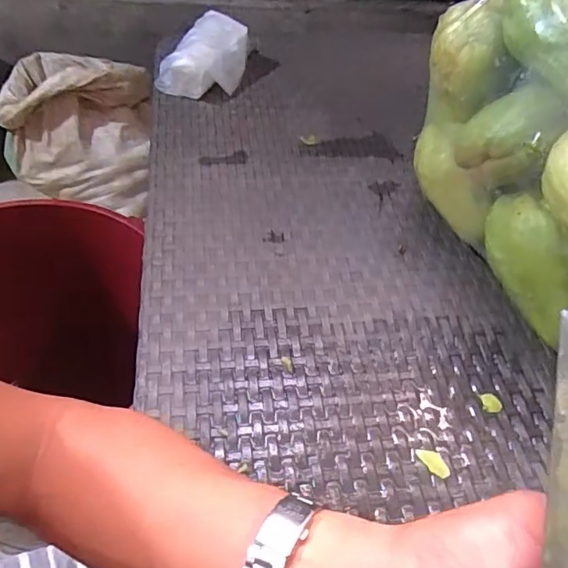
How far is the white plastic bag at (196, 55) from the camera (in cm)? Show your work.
Opposite edges: (160, 63), (246, 63)
Physical span ≈ 11.7 cm
Span in the image = 246 − 160 = 86 px
Focal length ≈ 520 px
Distance = focal length × physical span / span in the image = 520 × 11.7 / 86 = 70.7 cm
